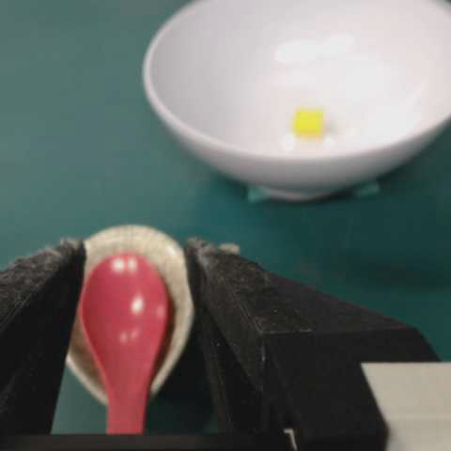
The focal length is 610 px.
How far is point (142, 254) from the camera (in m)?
0.269
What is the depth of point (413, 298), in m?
0.262
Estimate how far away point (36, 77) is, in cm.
43.7
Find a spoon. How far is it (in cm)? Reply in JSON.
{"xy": [124, 304], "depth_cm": 25.4}
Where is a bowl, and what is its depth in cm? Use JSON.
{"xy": [232, 66], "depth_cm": 35.1}
